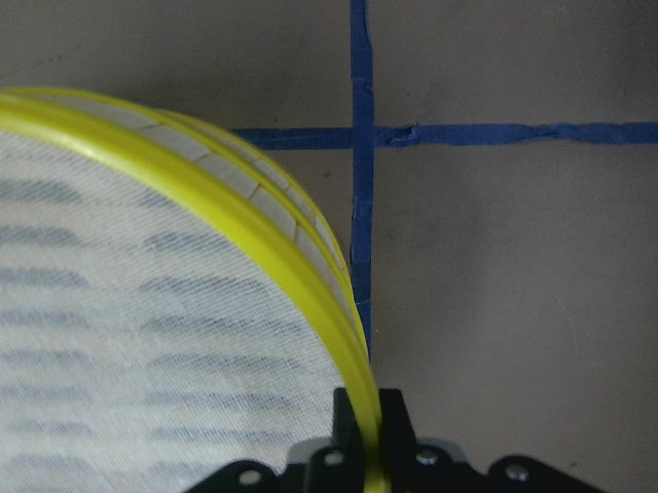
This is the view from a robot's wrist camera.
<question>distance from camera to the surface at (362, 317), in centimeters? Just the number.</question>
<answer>25.0</answer>
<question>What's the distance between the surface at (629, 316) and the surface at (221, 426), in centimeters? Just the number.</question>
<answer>21.4</answer>
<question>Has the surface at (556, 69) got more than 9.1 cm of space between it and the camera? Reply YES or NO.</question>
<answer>YES</answer>
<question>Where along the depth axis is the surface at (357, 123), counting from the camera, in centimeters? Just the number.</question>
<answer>22.4</answer>
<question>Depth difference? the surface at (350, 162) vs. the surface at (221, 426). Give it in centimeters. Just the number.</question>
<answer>4.4</answer>
